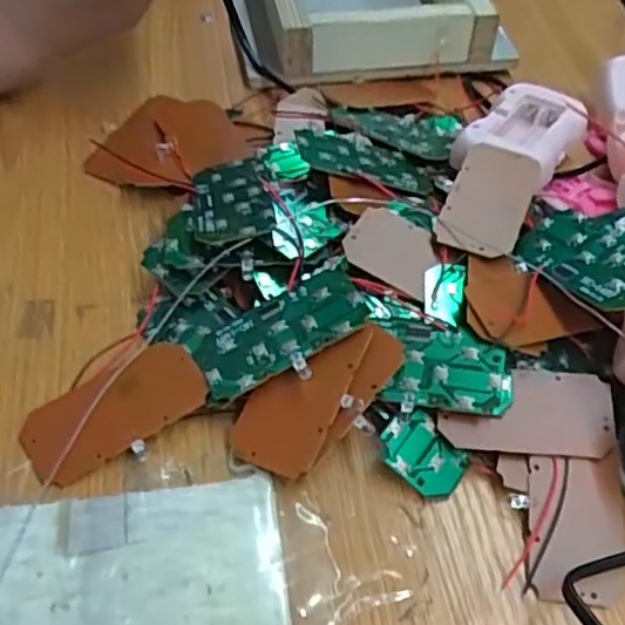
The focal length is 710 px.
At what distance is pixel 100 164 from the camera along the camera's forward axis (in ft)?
1.331

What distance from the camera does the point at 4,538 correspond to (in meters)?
0.264

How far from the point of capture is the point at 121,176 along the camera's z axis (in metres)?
0.397

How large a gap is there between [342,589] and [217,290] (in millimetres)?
152

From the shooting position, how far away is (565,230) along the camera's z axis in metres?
0.333

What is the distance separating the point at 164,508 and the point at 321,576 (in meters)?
0.066

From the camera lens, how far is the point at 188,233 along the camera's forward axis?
0.349 m

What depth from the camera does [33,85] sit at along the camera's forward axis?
1.507 ft

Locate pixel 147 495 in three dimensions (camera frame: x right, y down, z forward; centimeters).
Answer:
(-6.4, 7.3, 27.9)

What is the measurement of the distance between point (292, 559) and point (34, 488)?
10.6cm

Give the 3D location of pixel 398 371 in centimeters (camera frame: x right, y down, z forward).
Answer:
(3.7, 2.6, 29.8)

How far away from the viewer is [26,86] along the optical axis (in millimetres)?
459

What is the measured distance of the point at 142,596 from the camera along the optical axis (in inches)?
9.90

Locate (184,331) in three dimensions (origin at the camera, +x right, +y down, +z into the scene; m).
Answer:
(-0.057, 0.010, 0.328)

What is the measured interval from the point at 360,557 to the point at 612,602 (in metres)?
0.098

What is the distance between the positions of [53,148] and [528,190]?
268mm

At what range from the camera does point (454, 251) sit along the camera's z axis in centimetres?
33.4
